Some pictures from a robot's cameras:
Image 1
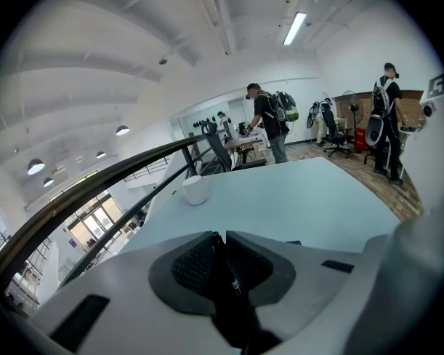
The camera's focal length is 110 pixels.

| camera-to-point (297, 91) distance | 8.9 ft |
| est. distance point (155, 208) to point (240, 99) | 19.6 ft |
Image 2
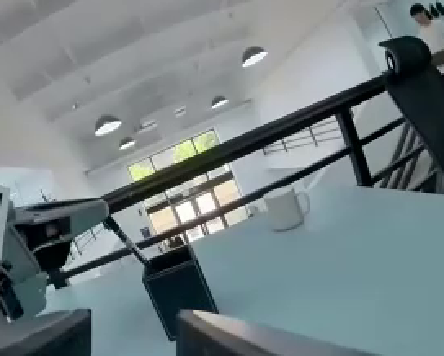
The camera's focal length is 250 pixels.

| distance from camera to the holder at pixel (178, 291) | 1.2 ft |
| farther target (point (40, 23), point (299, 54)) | Point (299, 54) |
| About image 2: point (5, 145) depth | 10.5 ft |
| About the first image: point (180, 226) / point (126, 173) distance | 1.3 ft |
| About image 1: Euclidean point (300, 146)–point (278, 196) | 12.9 ft |
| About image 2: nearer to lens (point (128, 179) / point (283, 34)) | Point (283, 34) |
